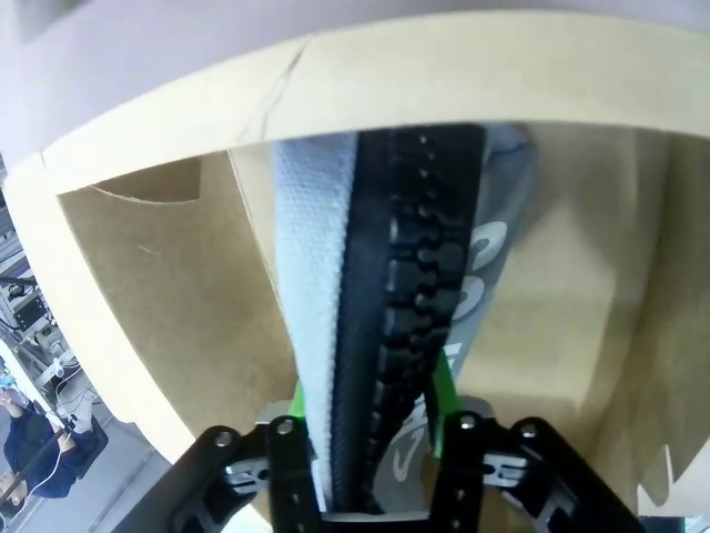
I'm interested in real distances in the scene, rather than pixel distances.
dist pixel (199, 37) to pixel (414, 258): 15cm
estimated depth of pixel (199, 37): 15cm
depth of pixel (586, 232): 13cm
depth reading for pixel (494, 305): 17cm
